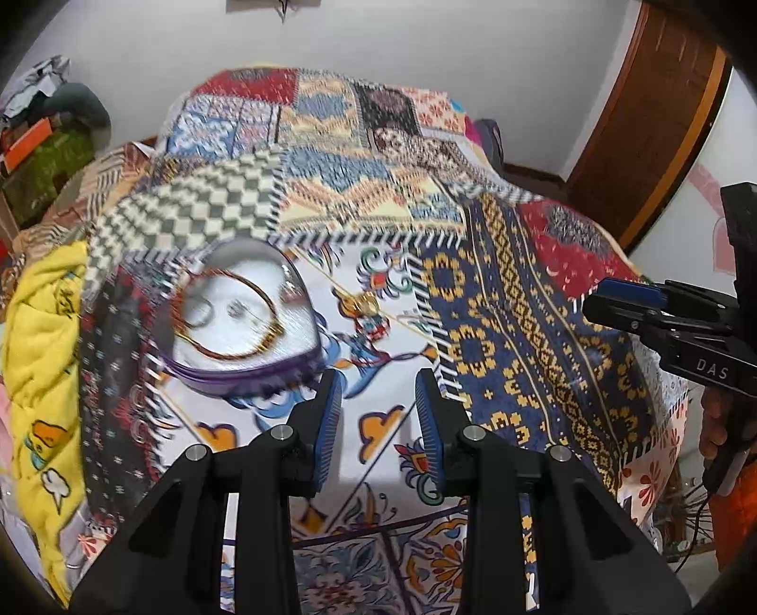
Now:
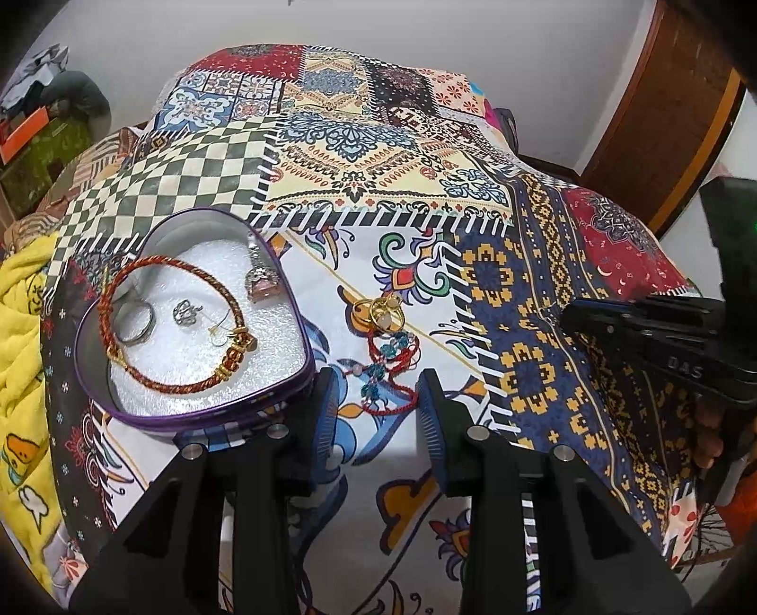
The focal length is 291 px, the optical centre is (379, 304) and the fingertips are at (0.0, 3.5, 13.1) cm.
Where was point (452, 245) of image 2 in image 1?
[415, 256]
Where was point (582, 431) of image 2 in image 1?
[514, 392]
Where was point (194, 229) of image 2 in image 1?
[238, 252]
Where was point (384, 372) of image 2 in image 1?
[365, 341]
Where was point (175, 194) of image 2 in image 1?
[206, 218]
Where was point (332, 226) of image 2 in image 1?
[327, 244]
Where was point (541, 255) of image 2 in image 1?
[491, 260]
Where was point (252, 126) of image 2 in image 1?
[261, 159]
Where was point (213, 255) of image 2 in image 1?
[253, 270]
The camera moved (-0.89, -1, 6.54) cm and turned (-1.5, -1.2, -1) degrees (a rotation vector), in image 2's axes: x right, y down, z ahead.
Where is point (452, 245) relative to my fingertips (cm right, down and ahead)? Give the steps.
In image 1: (415, 256)
Lens distortion: small
Without the rotation = (415, 256) rotated by (1.5, 1.2, 1) degrees = (422, 249)
Shift in x = 422 - 452 = -30 px
Pixels from centre = 422 - 379 = 43 px
Depth = (focal length × move right - pixels from centre × move ahead) / shift = (291 × (-0.89) - 43 × 6.54) / (-30) = (-258.99 - 281.22) / (-30) = -540.21 / (-30) = 18.0 cm
Right of the camera ≈ 4.7 cm
Down from the camera ≈ -3.8 cm
From the fingertips = (right, down, depth) - fingertips = (4.7, -3.8, 18.0) - (0.0, 3.5, 13.1) = (4.7, -7.3, 4.9) cm
Between the fingers? no
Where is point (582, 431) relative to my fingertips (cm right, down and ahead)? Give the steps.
In image 1: (514, 392)
Lens distortion: too large to triangulate
Depth by eye ≈ 12.0 cm
Right of the camera ≈ 11.2 cm
Down from the camera ≈ 7.0 cm
From the fingertips = (right, down, depth) - fingertips = (11.2, 7.0, 12.0) - (0.0, 3.5, 13.1) = (11.2, 3.5, -1.1) cm
Between the fingers? no
